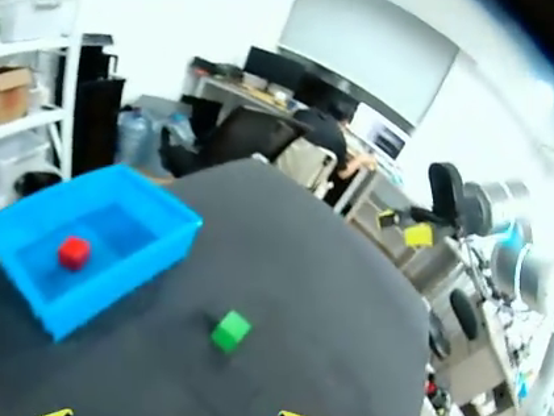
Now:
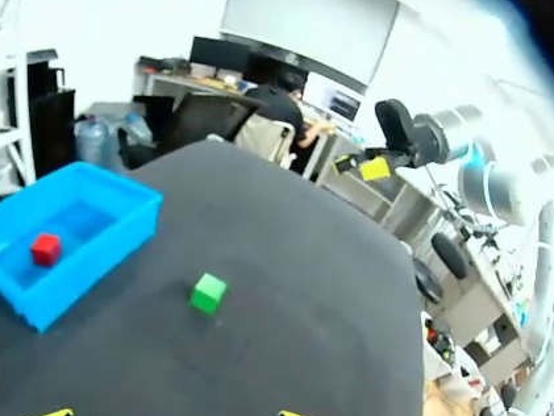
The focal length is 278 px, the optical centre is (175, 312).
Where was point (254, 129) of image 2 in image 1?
[297, 152]
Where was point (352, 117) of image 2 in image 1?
[394, 156]
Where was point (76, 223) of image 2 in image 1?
[110, 230]
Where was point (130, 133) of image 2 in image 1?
[174, 133]
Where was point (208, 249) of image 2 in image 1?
[237, 283]
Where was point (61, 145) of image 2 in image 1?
[102, 132]
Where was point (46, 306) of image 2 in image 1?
[65, 316]
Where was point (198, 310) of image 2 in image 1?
[217, 346]
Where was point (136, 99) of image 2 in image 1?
[184, 99]
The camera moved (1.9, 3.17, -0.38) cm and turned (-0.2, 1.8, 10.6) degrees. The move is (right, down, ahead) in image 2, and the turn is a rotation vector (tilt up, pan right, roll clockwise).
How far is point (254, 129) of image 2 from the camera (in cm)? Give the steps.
Same point in image 1: (297, 152)
Lens distortion: too large to triangulate
Depth ≈ 142.7 cm
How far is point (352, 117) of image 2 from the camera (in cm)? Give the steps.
Same point in image 1: (394, 156)
Lens distortion: too large to triangulate
Depth ≈ 171.3 cm
